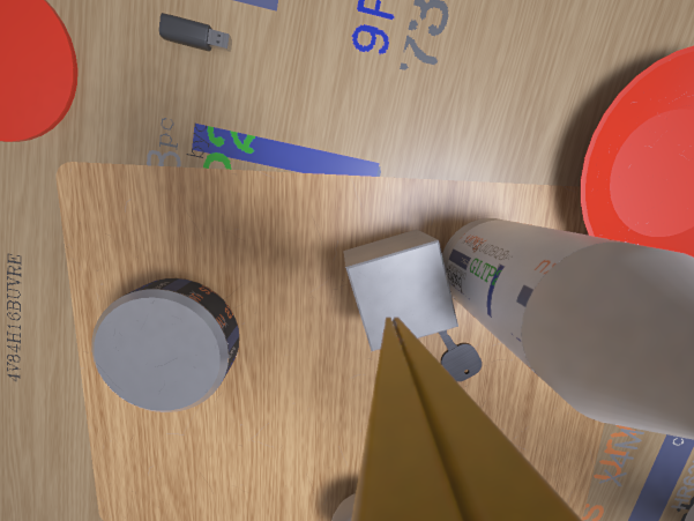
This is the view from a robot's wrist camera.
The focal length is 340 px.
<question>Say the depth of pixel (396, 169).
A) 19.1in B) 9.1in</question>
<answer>B</answer>
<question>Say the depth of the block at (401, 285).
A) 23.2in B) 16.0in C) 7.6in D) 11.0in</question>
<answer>C</answer>
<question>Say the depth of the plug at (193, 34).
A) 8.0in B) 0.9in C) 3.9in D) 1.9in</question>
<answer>A</answer>
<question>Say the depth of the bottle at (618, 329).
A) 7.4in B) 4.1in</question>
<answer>B</answer>
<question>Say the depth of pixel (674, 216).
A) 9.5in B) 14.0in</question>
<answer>A</answer>
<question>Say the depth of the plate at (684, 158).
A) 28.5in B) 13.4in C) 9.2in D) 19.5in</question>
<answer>C</answer>
